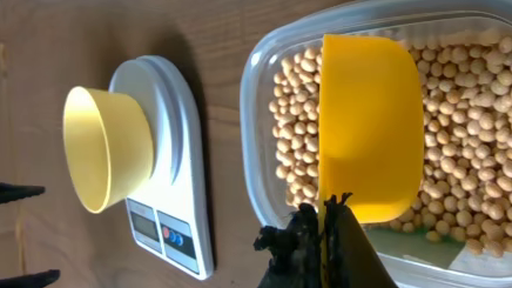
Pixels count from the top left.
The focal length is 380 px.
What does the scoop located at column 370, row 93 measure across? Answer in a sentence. Edge to edge, the scoop located at column 370, row 93 spans 32 mm.
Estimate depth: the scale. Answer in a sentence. The scale has a depth from the camera of 387 mm.
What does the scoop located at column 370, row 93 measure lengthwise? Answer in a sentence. A ruler laid along the scoop located at column 370, row 93 would read about 58 mm.
